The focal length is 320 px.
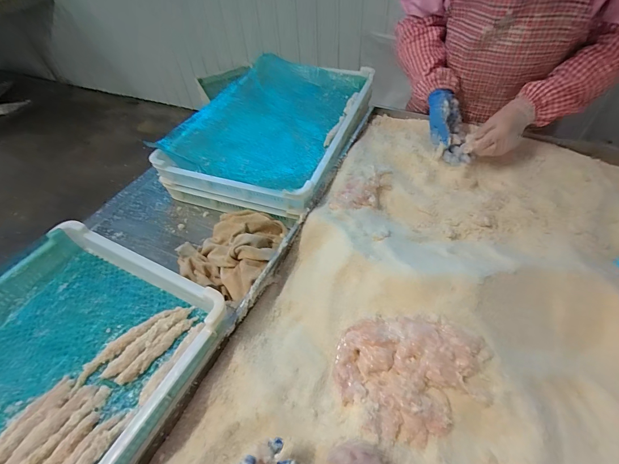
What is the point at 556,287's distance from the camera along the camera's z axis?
1.779ft

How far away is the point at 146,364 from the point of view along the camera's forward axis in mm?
472

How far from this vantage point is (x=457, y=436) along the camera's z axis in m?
0.420

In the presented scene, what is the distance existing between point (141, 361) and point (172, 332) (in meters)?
0.055

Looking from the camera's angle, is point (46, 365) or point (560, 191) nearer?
point (46, 365)

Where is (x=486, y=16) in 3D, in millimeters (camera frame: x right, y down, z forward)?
(365, -446, 664)

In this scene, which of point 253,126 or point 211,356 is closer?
point 211,356

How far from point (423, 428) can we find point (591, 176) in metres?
0.682

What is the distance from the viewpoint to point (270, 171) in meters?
0.774

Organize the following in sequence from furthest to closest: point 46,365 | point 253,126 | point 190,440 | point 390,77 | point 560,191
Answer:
point 390,77 > point 253,126 > point 560,191 > point 46,365 > point 190,440

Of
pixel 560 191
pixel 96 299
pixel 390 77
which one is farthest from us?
pixel 390 77

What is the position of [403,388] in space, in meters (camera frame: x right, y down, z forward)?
(0.129, 0.215, 0.441)

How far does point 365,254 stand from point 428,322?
0.149m

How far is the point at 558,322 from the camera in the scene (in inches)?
20.77

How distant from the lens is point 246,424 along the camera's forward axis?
1.459 ft

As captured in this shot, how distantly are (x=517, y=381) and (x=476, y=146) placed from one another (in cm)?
47.3

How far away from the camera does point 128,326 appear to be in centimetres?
51.5

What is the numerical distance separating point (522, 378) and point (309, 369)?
30.5 centimetres

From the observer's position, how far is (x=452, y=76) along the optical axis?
0.752 metres

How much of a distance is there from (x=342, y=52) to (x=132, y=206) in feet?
5.488

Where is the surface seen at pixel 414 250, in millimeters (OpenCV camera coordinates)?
(192, 34, 590)

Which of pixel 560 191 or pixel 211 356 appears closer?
pixel 211 356

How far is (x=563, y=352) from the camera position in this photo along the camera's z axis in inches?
19.92
